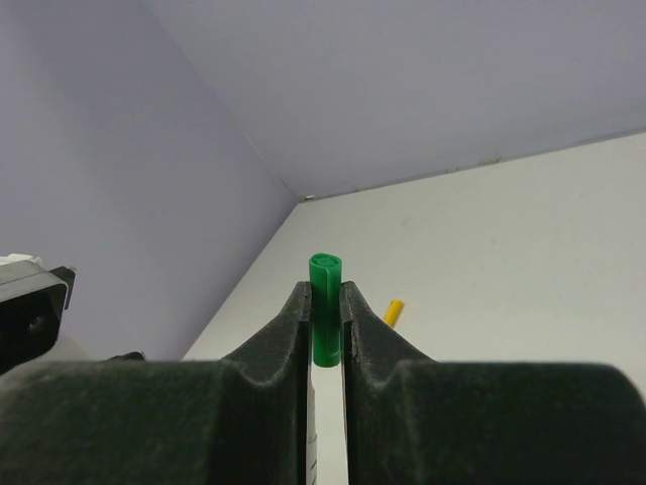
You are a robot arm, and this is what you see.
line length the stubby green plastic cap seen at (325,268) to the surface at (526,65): 54 centimeters.
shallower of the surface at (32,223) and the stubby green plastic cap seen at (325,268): The stubby green plastic cap seen at (325,268).
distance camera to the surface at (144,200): 76 centimeters.
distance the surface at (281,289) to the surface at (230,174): 32 centimeters.
